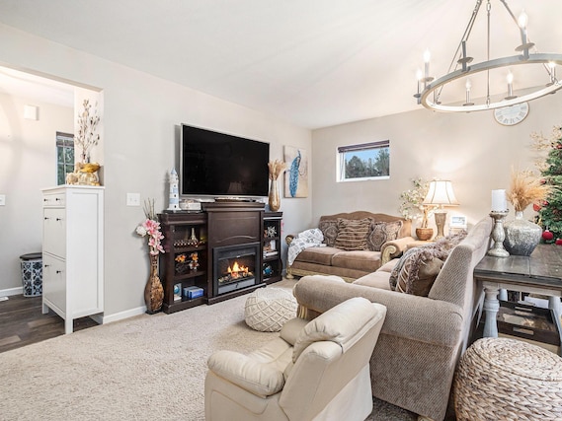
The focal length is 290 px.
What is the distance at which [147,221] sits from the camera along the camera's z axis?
10.2ft

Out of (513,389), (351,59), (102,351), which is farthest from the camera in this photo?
(351,59)

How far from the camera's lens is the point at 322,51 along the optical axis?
2668 millimetres

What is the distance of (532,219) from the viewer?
333cm

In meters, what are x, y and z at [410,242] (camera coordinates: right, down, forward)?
(1.75, 0.43, 3.89)

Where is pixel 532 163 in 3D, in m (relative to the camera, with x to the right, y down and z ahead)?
(3.04, -0.57, 3.42)

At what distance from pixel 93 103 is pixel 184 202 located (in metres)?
1.33

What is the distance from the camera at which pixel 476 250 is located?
1570 mm

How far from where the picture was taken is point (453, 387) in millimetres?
1555

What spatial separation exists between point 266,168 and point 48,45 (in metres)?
2.59

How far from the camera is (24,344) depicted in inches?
99.1

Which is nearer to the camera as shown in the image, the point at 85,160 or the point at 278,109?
the point at 85,160

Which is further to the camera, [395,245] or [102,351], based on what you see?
[395,245]

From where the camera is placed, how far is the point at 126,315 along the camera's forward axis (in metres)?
3.08

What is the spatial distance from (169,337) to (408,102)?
13.0 ft

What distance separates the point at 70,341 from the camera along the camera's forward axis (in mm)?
2540

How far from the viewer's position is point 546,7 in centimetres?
199

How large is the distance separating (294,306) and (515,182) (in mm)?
2099

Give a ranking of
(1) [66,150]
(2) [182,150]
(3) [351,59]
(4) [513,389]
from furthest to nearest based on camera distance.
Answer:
1. (1) [66,150]
2. (2) [182,150]
3. (3) [351,59]
4. (4) [513,389]

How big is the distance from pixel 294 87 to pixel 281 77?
30 cm

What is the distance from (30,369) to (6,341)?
2.33 ft

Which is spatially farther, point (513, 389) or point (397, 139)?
point (397, 139)

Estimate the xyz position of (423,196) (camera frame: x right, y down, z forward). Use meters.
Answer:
(2.08, -0.20, 4.20)
